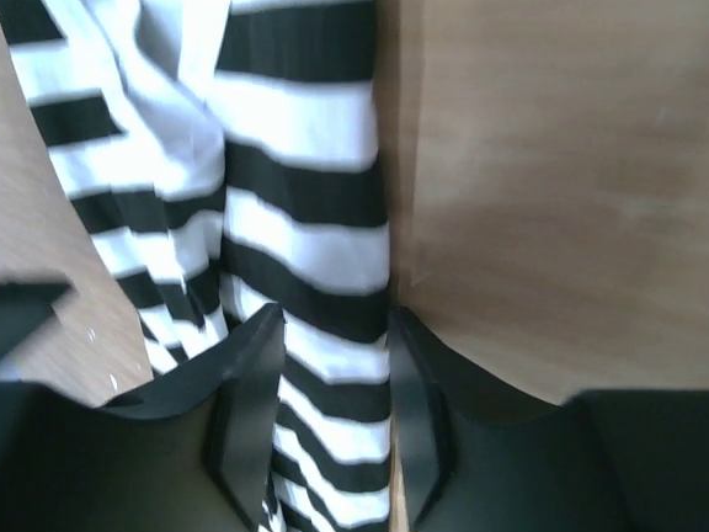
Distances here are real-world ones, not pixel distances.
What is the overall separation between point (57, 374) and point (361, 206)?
1.628ft

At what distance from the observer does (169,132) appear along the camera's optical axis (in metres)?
0.16

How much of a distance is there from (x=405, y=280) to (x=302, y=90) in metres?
0.06

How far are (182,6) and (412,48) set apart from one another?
8.5 centimetres

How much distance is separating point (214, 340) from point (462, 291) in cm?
10.7

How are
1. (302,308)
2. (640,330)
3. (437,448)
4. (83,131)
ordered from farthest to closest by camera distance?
(83,131), (302,308), (640,330), (437,448)

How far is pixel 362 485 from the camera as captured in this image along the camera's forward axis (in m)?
0.18

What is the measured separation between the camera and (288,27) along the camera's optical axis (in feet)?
0.40

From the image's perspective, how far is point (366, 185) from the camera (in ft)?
0.42

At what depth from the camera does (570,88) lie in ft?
0.32

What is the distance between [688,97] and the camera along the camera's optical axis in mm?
86

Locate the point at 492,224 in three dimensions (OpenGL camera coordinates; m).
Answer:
(0.034, 0.010, -0.120)

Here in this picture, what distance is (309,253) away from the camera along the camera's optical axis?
14.3cm

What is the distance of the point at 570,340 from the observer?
119 mm

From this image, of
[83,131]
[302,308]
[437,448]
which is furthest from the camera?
[83,131]

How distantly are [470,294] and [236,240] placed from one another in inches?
3.42

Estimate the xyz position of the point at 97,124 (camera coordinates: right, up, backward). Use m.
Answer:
(-0.101, 0.055, -0.185)

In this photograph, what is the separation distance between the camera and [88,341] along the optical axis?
0.38 m

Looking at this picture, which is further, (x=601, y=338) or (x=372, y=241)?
(x=372, y=241)

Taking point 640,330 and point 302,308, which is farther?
point 302,308

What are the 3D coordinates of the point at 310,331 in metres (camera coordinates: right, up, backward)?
(-0.014, -0.021, -0.158)

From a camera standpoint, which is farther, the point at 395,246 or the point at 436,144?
the point at 395,246
